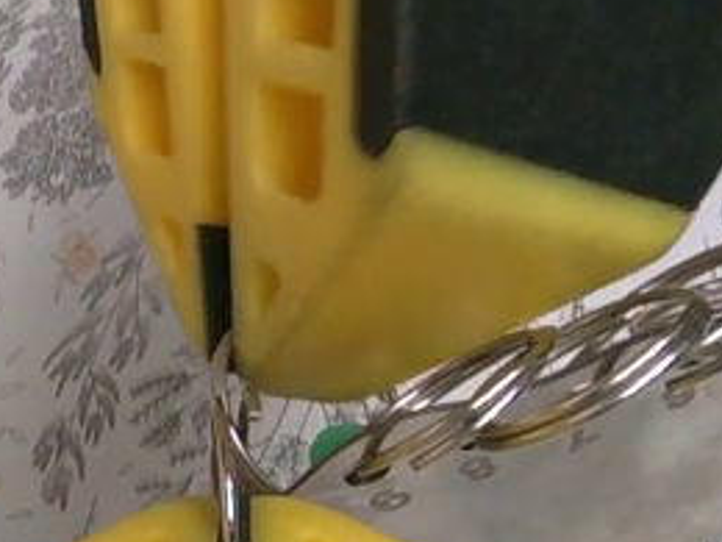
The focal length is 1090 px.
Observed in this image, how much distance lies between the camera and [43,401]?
35.8cm

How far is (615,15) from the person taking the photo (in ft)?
0.280

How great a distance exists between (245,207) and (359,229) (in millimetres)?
17

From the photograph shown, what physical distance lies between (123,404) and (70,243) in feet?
0.257

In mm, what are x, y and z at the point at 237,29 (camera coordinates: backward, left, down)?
(-94, 11, -21)

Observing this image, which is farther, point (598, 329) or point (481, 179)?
point (598, 329)

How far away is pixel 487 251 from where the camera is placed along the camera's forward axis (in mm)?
89

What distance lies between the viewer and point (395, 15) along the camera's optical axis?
0.245 feet

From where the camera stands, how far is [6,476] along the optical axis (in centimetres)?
34.4

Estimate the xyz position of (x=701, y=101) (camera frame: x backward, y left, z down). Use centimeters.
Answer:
(-9.5, -2.8, -1.4)

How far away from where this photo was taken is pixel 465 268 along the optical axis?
0.296 feet

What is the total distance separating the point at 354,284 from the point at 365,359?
14mm

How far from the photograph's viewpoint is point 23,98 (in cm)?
45.7

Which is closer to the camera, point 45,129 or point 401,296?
point 401,296

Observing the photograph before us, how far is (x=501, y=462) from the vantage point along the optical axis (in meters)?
0.111

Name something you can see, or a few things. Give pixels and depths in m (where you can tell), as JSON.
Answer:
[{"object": "keys", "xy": [512, 396], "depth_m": 0.105}, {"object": "keyring", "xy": [706, 323]}]

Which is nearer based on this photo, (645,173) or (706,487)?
(645,173)

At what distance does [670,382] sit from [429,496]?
2.6cm
